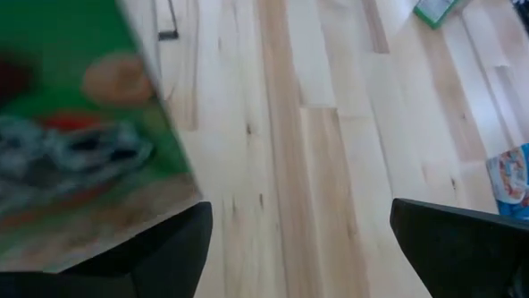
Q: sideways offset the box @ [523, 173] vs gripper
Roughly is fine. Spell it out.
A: Two hundred forty-four millimetres to the right.
